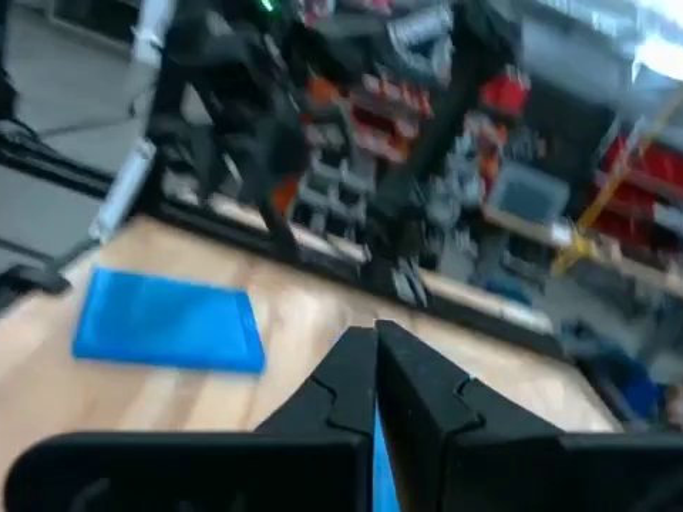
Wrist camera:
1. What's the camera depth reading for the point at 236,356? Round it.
45 cm
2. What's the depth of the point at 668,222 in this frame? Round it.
406 cm
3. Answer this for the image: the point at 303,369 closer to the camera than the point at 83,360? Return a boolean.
false
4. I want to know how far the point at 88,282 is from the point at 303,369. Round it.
25 cm
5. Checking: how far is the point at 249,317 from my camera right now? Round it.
51 cm
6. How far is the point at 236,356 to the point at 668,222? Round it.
469 cm
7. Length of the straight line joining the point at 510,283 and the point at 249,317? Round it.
280 cm
